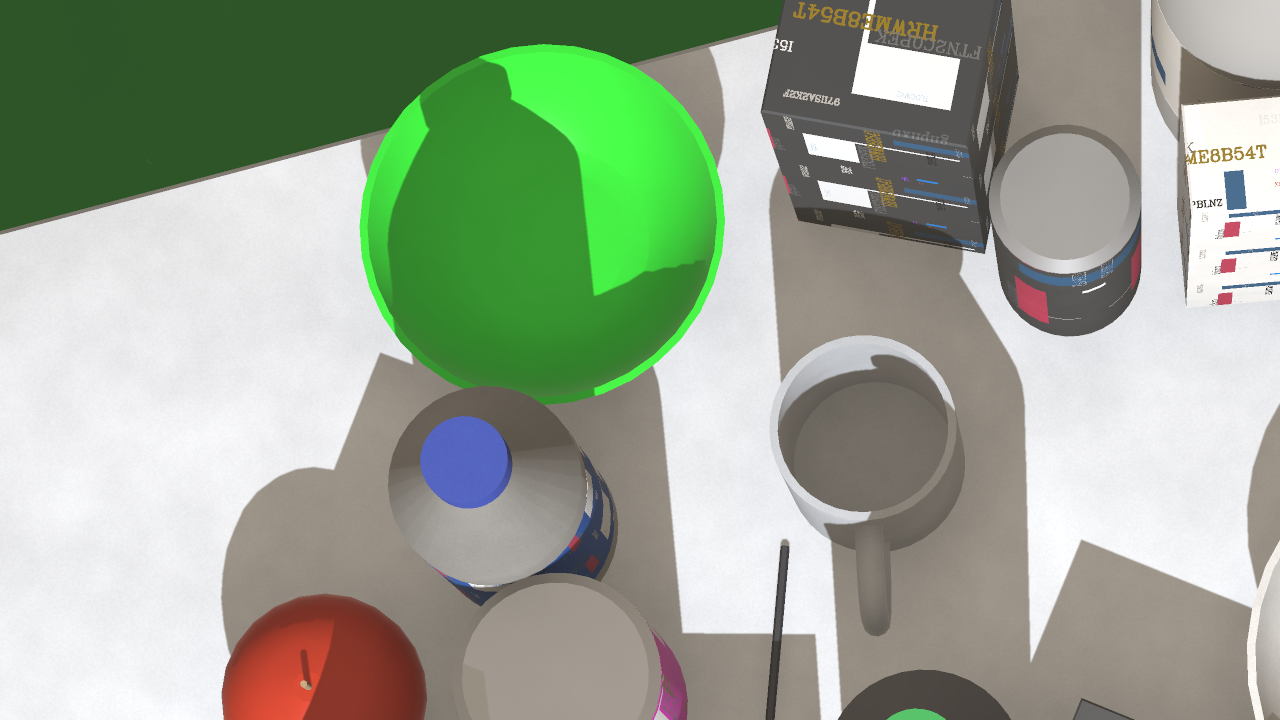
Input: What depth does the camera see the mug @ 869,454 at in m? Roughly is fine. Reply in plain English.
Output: In camera coordinates, the mug @ 869,454 has a depth of 1.8 metres.
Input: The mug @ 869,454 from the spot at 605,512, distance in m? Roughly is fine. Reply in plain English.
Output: The Euclidean distance from the mug @ 869,454 to the spot at 605,512 measures 0.1 metres.
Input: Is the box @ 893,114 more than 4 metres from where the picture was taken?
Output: No.
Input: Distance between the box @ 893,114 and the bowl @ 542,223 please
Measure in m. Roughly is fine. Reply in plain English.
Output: The distance of the box @ 893,114 from the bowl @ 542,223 is about 0.2 metres.
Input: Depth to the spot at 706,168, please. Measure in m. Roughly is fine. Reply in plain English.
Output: From the viewpoint of this photo, the spot at 706,168 is 1.8 metres away.
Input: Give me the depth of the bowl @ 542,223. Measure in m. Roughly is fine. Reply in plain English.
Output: The distance between the camera and the bowl @ 542,223 comes out to 1.8 metres.
